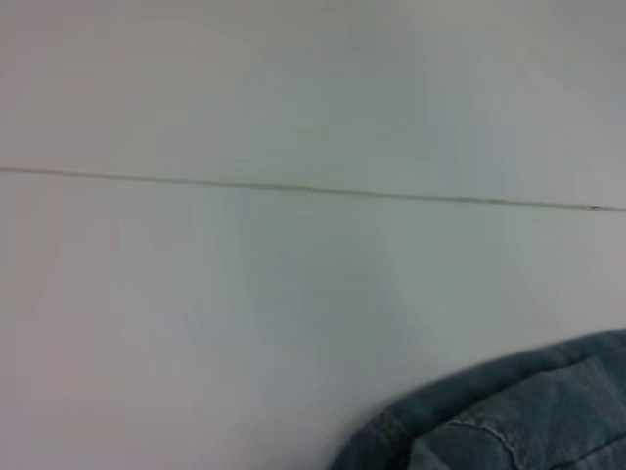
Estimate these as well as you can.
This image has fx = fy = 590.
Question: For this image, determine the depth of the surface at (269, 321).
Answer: 286 mm.

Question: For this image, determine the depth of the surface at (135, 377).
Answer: 246 mm.

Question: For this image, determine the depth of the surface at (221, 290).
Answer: 289 mm.

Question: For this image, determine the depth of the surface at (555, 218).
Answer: 449 mm.

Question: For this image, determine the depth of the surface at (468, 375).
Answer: 296 mm.

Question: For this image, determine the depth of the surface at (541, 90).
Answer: 595 mm.

